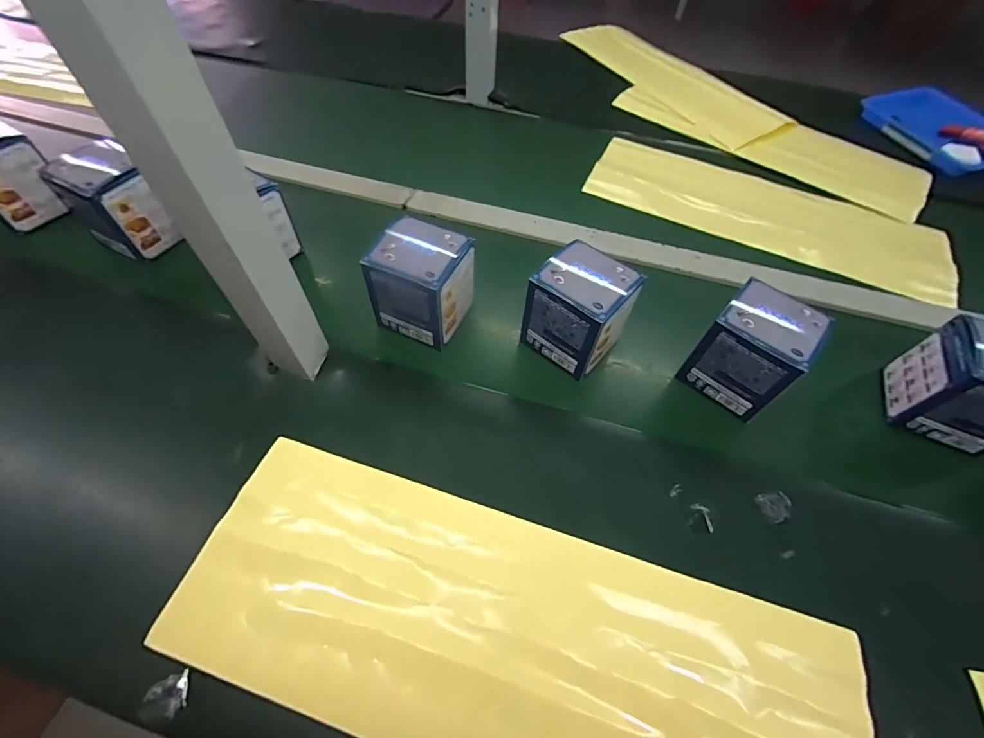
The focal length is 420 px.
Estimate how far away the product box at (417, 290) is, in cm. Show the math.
Opposite edges: (417, 218), (418, 341)
Actual span ≈ 12.7 cm
Apparent span = sqrt((418 - 417)^2 + (341 - 218)^2) = 123 px
Distance = focal length * actual span / apparent span = 420 * 12.7 / 123 = 43.4 cm
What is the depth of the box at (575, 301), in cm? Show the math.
Opposite edges: (604, 253), (546, 358)
Actual span ≈ 12.0 cm
Apparent span = sqrt((604 - 546)^2 + (358 - 253)^2) = 120 px
Distance = focal length * actual span / apparent span = 420 * 12.0 / 120 = 42.0 cm
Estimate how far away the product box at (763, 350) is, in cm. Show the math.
Opposite edges: (792, 296), (719, 405)
Actual span ≈ 12.5 cm
Apparent span = sqrt((792 - 719)^2 + (405 - 296)^2) = 131 px
Distance = focal length * actual span / apparent span = 420 * 12.5 / 131 = 40.1 cm
